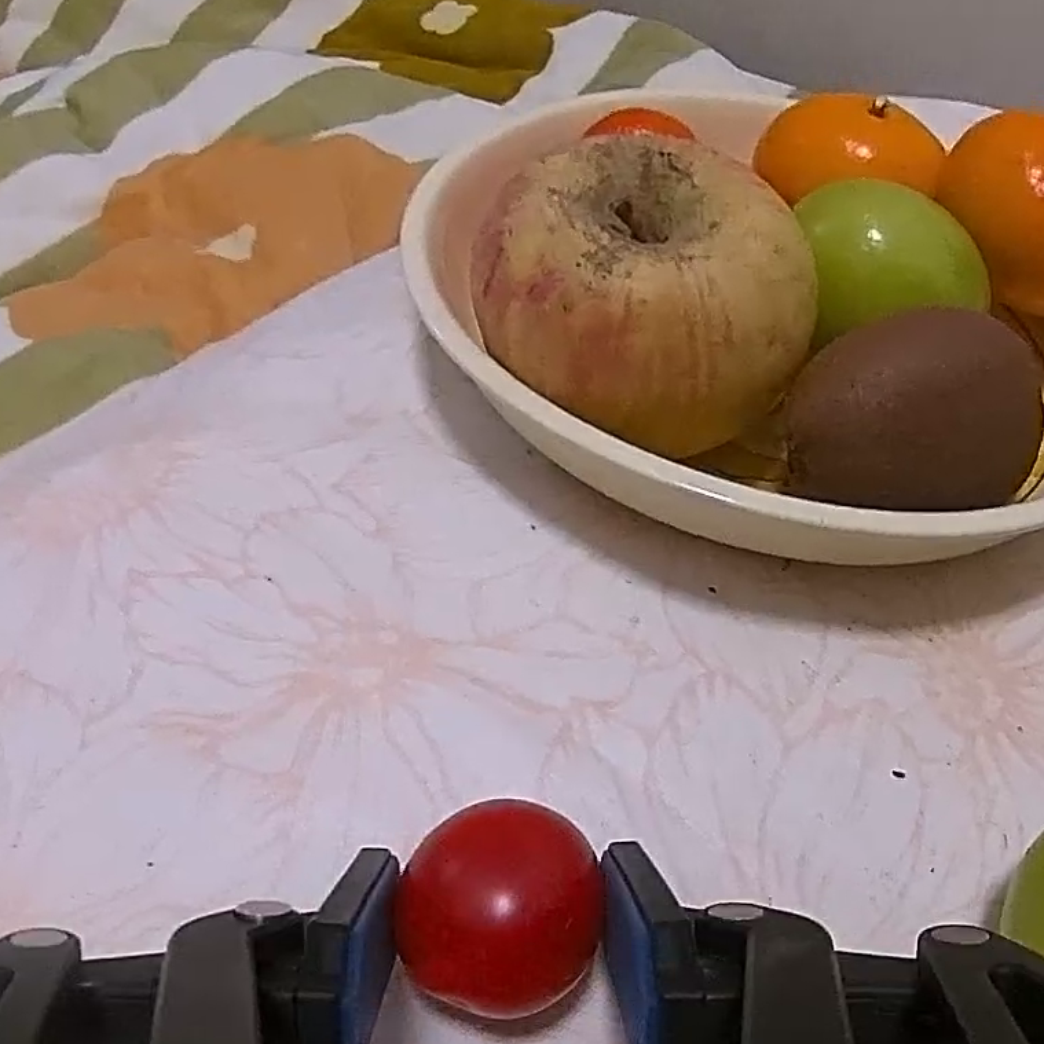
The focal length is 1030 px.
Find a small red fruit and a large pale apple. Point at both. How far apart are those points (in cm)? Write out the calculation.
Small red fruit: pixel (502, 898), depth ≈ 14.2 cm
Large pale apple: pixel (647, 284), depth ≈ 18.6 cm
Offset in the image plane ≈ 10.8 cm
Depth offset = 18.6 - 14.2 = 4.4 cm
Distance = √(offset in the image plane² + depth offset²) = √(10.8² + 4.4²) = 11.7 cm
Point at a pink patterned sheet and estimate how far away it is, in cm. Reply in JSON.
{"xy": [288, 607], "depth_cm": 21.3}
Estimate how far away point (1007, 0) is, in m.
0.722
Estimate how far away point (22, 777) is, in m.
0.187
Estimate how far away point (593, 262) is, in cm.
18.8
